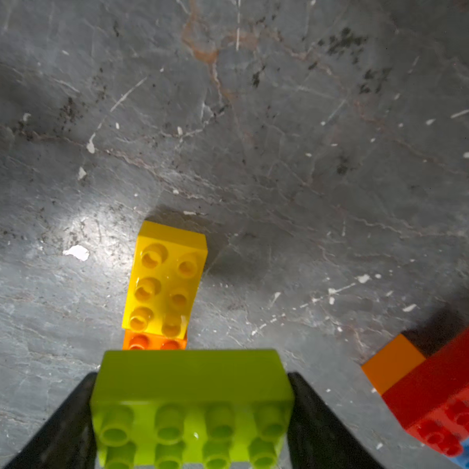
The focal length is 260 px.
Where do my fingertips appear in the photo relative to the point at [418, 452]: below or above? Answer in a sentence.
In the photo, the fingertips are above the point at [418, 452].
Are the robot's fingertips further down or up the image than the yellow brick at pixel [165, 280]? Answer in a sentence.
In the image, the robot's fingertips appear further down.
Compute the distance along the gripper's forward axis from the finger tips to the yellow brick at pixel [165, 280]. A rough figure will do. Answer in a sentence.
The remaining forward travel before the fingers are even with the yellow brick at pixel [165, 280] is 4 cm.
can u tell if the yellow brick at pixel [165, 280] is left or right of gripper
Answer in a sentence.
For alignment with the yellow brick at pixel [165, 280], the direction of travel is left.
